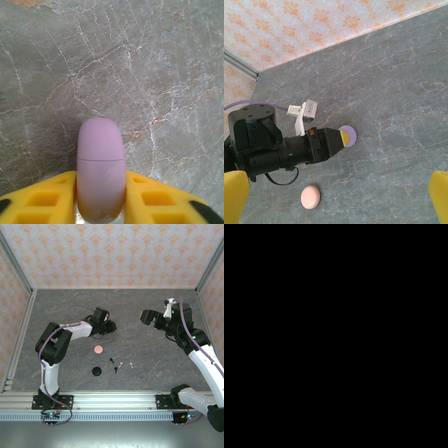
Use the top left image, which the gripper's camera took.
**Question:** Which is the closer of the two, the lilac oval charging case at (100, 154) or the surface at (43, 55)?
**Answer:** That's the lilac oval charging case at (100, 154).

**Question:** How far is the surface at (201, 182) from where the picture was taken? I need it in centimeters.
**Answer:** Close to 20.4 cm.

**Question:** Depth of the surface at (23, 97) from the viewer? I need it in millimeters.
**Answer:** Maybe 90 mm.

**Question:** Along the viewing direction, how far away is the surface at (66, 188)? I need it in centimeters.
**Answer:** About 6.7 cm from the camera.

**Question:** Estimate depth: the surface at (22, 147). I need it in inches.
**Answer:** The depth is 3.6 in.

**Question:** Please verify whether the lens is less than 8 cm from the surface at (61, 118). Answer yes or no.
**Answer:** No.

